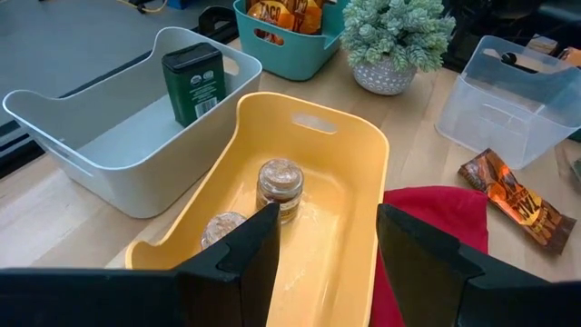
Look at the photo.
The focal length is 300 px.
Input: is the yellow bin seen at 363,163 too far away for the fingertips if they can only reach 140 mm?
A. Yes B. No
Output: A
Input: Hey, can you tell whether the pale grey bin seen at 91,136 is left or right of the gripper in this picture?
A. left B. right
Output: A
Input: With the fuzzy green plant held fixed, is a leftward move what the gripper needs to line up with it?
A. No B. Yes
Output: A
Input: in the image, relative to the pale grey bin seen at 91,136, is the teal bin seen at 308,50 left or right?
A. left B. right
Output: B
